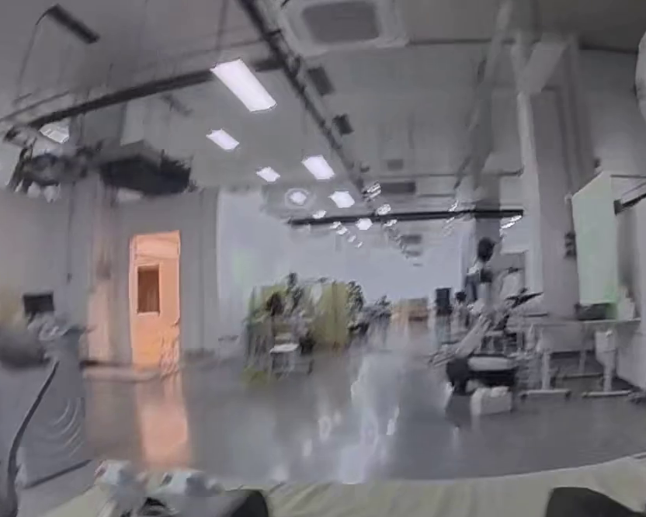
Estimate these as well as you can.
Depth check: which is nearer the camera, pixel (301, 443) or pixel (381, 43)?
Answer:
Pixel (301, 443) is closest.
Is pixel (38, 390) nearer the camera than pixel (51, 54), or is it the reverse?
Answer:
That's pixel (38, 390).
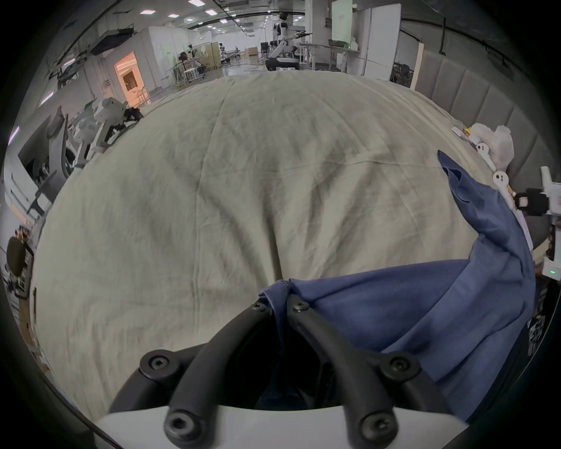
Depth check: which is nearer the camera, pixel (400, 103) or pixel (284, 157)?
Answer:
Pixel (284, 157) is closest.
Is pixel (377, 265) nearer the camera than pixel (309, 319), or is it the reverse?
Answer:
That's pixel (309, 319).
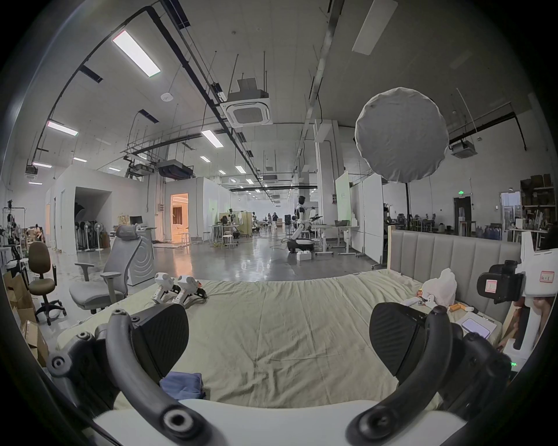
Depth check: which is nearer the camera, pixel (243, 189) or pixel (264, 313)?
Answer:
Pixel (264, 313) is closest.
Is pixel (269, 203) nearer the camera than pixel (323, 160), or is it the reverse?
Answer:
That's pixel (323, 160).
